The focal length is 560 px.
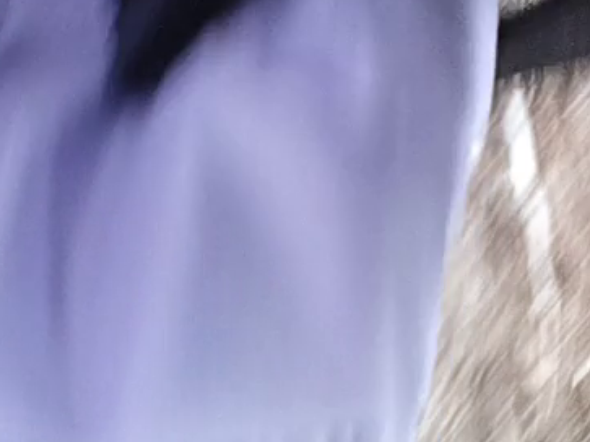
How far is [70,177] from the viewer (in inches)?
3.83

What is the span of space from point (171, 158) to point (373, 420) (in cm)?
7.3

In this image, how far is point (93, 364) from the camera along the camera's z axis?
0.096 meters

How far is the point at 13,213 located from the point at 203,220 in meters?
0.037

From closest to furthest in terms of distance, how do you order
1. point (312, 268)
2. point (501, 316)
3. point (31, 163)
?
point (31, 163) → point (312, 268) → point (501, 316)

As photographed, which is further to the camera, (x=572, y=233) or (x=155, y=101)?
(x=572, y=233)

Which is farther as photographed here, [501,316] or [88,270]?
[501,316]

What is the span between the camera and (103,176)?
10.0 centimetres

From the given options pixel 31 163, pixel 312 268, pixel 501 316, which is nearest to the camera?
pixel 31 163

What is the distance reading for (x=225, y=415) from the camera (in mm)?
106

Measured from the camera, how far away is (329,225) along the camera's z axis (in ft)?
0.387

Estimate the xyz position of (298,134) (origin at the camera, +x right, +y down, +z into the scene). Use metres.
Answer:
(0.001, -0.018, 0.115)

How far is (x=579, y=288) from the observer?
157 millimetres

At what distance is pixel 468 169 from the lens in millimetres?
138

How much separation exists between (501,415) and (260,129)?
99 millimetres

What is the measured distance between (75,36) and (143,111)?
2.0cm

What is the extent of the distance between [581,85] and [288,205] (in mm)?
117

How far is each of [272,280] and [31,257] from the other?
0.048m

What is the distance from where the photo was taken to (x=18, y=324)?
9.1 cm

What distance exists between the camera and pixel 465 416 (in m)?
0.134

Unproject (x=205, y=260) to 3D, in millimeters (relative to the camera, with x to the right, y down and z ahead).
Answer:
(-17, 8, 107)

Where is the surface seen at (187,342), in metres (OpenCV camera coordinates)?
(-0.021, 0.023, 0.104)

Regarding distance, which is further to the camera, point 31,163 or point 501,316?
point 501,316
